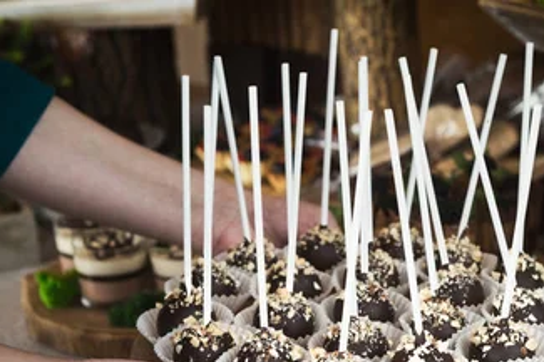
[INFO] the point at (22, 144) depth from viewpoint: 1.39 m.
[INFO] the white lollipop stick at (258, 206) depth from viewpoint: 1.23 m.
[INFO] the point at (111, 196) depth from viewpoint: 1.41 m.
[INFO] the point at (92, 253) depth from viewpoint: 1.54 m.
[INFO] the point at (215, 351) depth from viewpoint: 1.22 m.
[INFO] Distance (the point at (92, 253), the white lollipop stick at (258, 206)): 0.34 m.
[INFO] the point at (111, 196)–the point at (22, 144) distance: 0.07 m.
